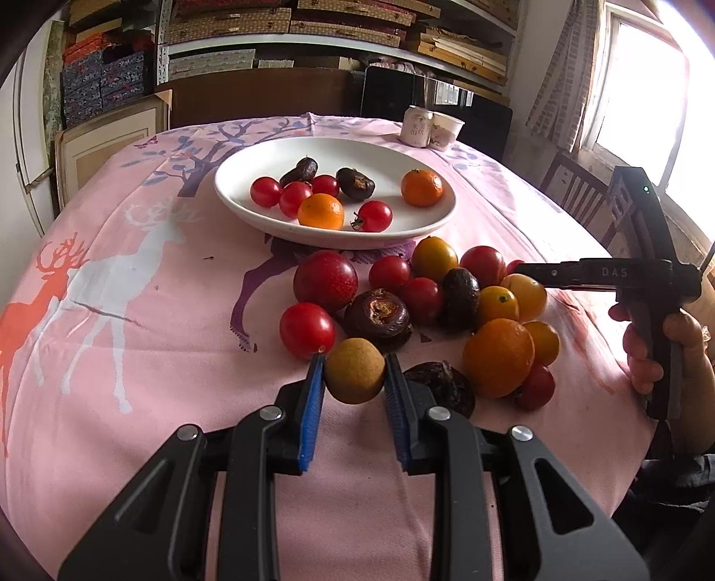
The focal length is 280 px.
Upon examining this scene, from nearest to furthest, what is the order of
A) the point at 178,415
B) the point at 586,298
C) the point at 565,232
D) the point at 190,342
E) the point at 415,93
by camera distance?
the point at 178,415, the point at 190,342, the point at 586,298, the point at 565,232, the point at 415,93

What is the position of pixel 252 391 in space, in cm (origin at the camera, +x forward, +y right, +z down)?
(13.3, -5.4, 5.2)

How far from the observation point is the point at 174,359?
13.4 centimetres

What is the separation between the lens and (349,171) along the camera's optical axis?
26.1 cm

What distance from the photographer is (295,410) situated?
3.11 inches

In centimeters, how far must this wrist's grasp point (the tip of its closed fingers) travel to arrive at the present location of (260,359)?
5.6

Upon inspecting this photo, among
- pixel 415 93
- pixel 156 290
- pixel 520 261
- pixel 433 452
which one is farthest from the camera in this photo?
pixel 415 93

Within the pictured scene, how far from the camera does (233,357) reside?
145mm

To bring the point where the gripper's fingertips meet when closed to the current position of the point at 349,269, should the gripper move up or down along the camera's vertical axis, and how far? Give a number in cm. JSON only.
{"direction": "up", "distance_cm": 5.0}

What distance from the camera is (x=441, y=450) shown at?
63 mm

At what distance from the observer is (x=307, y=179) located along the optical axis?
251 mm

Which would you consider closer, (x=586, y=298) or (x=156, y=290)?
(x=156, y=290)

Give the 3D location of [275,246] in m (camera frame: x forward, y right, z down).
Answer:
(0.219, -0.065, -0.040)

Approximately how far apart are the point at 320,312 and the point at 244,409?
0.067 metres

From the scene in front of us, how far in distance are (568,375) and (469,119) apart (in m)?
1.530

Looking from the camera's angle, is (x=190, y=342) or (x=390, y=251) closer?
(x=190, y=342)

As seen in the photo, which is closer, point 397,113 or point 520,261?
point 520,261

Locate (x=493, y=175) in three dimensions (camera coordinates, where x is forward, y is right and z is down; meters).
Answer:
(0.465, 0.281, -0.239)

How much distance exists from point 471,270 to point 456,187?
24.7cm

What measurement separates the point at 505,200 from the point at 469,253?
0.271 metres

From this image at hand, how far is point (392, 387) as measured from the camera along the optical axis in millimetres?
93

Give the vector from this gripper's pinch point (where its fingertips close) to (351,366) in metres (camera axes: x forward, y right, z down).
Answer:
(-0.023, 0.000, -0.006)

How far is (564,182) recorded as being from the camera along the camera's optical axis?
29.01 inches

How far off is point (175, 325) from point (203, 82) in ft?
4.075

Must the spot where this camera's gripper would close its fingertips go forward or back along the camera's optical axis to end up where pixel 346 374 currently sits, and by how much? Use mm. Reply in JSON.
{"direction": "back", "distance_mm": 24}

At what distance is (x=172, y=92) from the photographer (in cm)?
73.5

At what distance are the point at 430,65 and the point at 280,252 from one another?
1.522 metres
